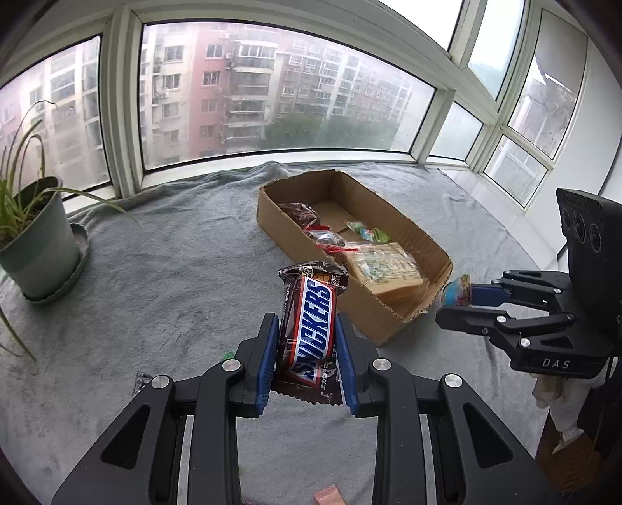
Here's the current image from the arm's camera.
Prompt: Between the surface at (316,149) and the surface at (172,204), what's the distance?
Response: 38.3 cm

Prompt: Which would the camera see as farther away: the surface at (282,453) or the surface at (316,149)?
Response: the surface at (316,149)

Prompt: How far off is the surface at (466,420) from whoever took this picture?
Response: 4.9 cm

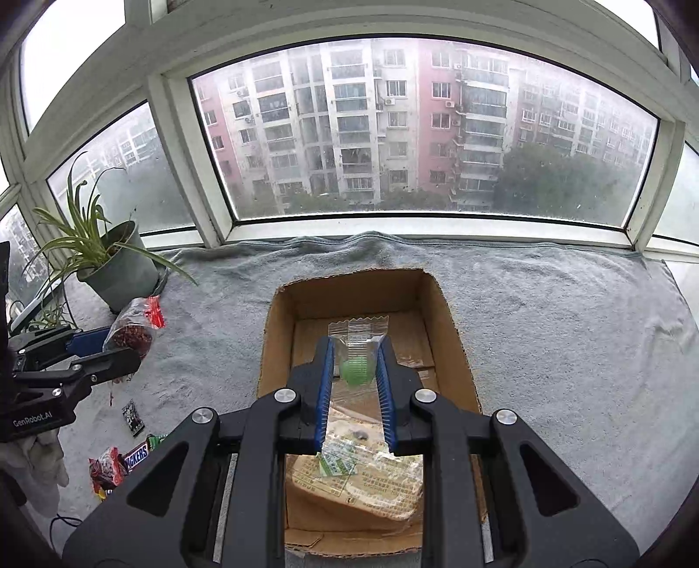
Prompt: Between the surface at (492,254) and the surface at (281,403), what's the distance?
Response: 40.0 cm

Prompt: Which would the camera see as farther away: the surface at (218,361) or the surface at (492,254)?
Response: the surface at (492,254)

Prompt: How far off is the surface at (403,297) from whoever took this picture?
Response: 31.0 cm

